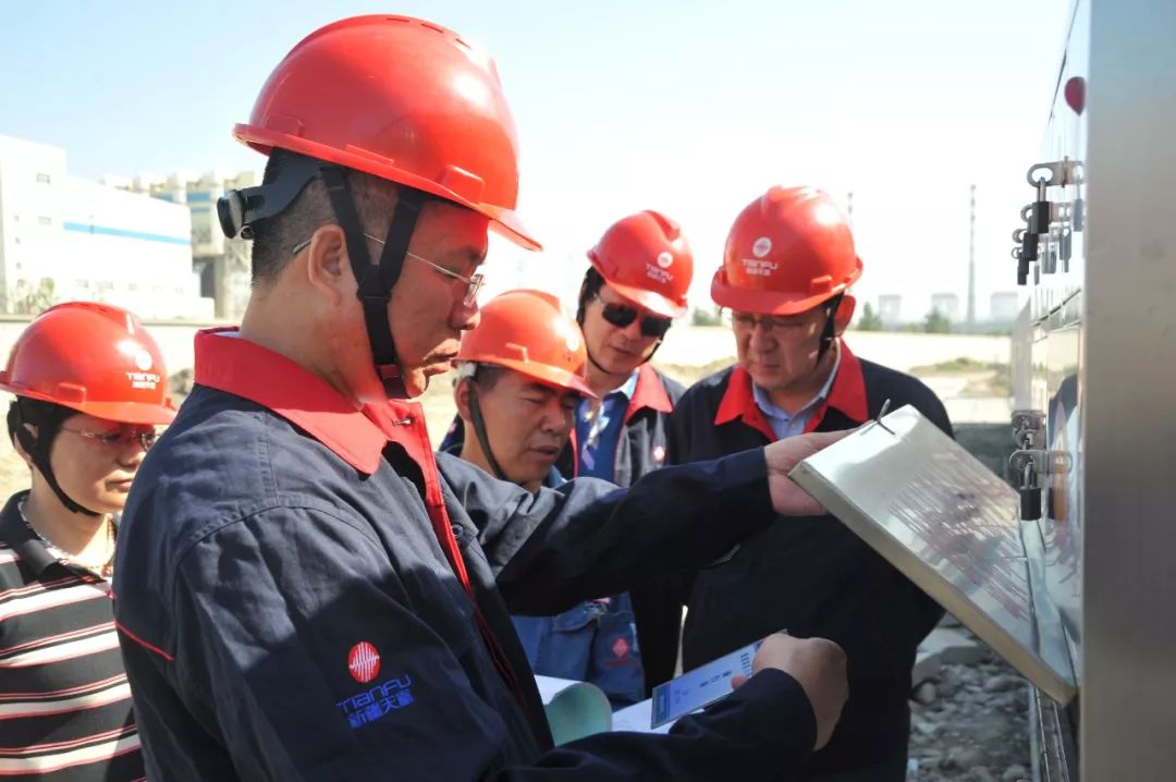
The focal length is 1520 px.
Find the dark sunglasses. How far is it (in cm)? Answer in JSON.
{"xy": [632, 315], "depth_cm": 271.5}
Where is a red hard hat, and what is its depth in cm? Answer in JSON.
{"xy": [397, 113], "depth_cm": 126.2}
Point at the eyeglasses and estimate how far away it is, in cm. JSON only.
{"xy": [439, 269], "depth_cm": 126.5}
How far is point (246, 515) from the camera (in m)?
1.109
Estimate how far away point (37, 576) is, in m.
1.811
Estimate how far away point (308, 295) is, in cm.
124.6
